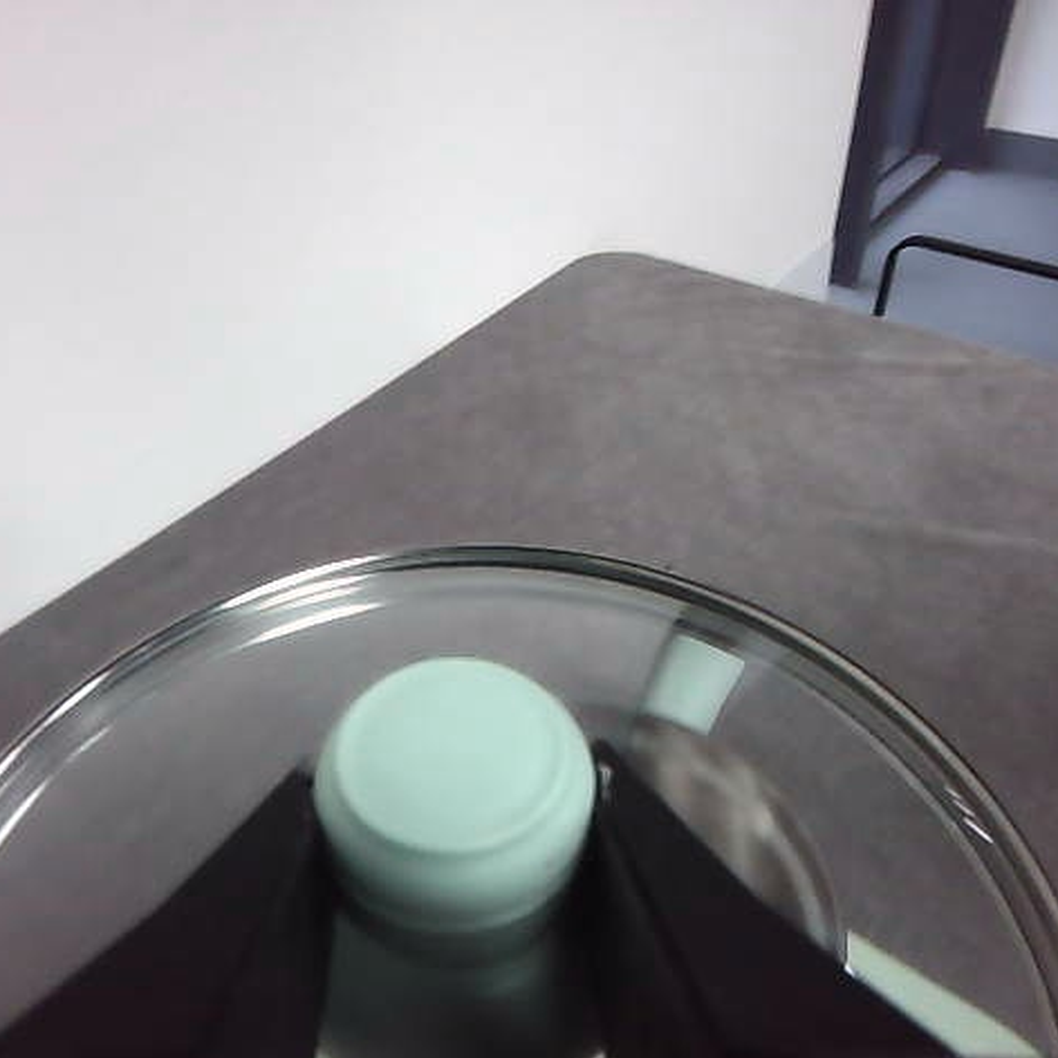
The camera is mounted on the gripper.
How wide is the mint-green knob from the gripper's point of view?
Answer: Approximately 2.9 cm.
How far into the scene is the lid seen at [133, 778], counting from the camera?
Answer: Approximately 16.9 cm.
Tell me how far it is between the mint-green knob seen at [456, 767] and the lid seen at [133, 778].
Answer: Approximately 8.5 cm.
